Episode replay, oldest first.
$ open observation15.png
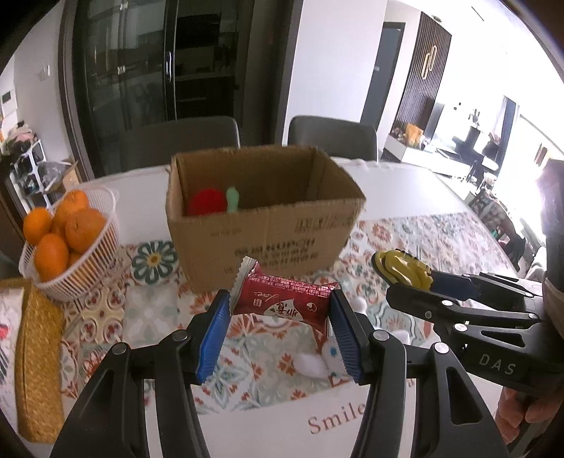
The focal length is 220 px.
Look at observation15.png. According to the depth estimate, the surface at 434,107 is 2057 mm from the camera.
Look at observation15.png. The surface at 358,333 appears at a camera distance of 79 mm.
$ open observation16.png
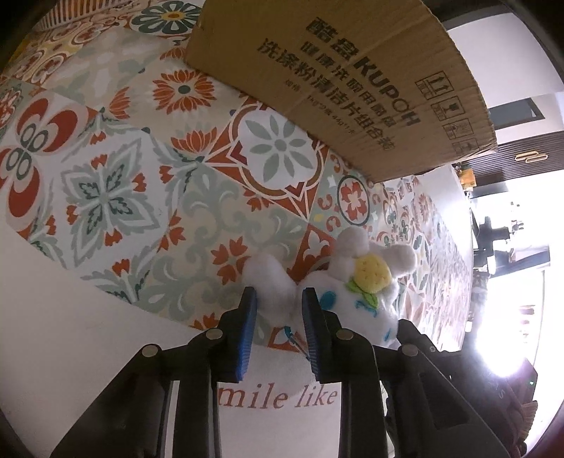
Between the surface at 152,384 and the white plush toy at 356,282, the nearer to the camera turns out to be the surface at 152,384.
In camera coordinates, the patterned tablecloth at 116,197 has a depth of 103 mm.
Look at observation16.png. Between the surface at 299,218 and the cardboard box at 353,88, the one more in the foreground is the cardboard box at 353,88.
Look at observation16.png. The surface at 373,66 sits 95 mm from the camera.
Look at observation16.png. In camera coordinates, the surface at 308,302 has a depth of 104 mm.
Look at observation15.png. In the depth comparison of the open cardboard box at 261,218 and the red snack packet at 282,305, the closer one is the red snack packet.
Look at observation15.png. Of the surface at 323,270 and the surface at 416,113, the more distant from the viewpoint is the surface at 416,113.
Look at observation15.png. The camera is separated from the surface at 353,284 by 350 mm.
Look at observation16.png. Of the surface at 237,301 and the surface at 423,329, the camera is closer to the surface at 237,301.
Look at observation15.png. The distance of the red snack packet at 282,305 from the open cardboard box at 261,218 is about 129 mm.
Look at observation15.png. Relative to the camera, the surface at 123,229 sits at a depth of 369 mm.
